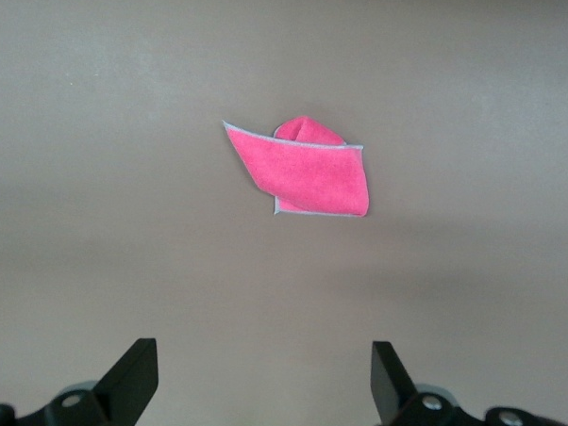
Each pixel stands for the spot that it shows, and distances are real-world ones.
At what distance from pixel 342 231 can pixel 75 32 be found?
1.550 feet

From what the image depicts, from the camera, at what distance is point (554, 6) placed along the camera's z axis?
488 mm

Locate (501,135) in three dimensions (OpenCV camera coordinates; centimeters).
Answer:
(31.8, -11.4, 52.4)

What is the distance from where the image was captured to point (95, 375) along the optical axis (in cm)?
61.9

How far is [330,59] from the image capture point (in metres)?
0.51

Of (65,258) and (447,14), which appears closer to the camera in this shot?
(447,14)

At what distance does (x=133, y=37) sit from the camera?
1.668ft

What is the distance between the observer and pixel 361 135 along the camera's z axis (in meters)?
0.53

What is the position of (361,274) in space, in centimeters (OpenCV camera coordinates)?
(12.3, 9.7, 57.2)

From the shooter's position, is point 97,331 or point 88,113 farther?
point 97,331

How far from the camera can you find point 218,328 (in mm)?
596

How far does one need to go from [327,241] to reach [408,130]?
0.20 meters

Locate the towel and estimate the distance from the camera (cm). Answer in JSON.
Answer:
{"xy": [303, 172], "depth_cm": 51.3}

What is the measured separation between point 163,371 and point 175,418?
0.10 metres

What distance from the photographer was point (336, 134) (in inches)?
20.81

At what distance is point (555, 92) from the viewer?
510 mm

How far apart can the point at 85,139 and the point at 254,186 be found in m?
0.26

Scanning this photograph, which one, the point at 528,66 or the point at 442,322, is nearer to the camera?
the point at 528,66
